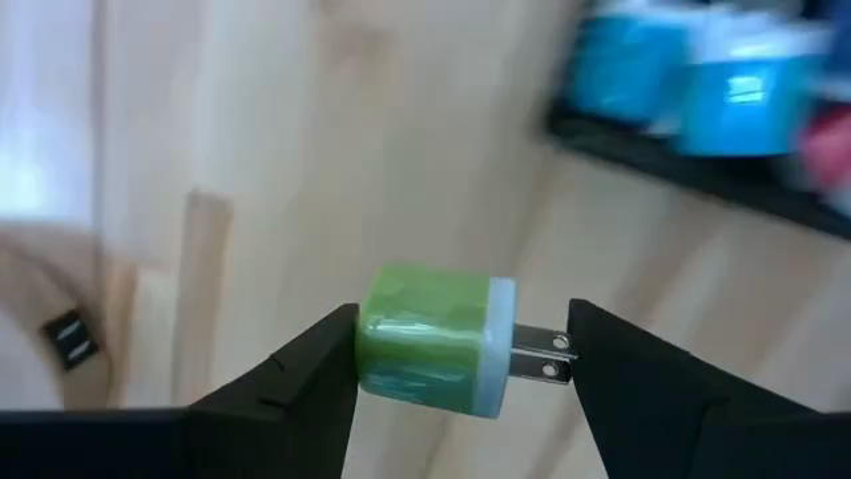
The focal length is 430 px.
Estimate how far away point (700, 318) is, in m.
0.21
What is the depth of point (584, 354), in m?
0.09
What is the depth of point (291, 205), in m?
0.21
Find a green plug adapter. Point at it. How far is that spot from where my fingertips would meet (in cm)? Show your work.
Where the fingertips would meet: at (469, 319), depth ≈ 11.0 cm
Green plug adapter: at (432, 345), depth ≈ 9.0 cm
Forward = object depth - fingertip depth = 9.0 - 11.0 = -2.0 cm
Right of the fingertips ≈ -0.9 cm
Down from the fingertips ≈ 0.2 cm
Distance = √(forward² + right² + down²) = √((-2.0)² + (-0.9)² + 0.2²) = 2.2 cm
